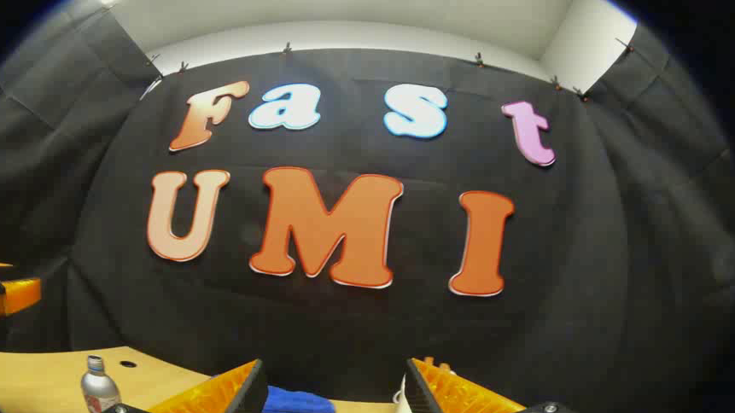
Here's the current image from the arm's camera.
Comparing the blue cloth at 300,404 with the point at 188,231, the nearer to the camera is the blue cloth at 300,404.
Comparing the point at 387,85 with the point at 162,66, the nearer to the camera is the point at 387,85.
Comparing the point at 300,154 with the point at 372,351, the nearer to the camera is the point at 372,351.
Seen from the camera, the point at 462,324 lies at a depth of 63.4 cm.
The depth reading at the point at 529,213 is 70.0 cm.
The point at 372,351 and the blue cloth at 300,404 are 25.4 cm apart.
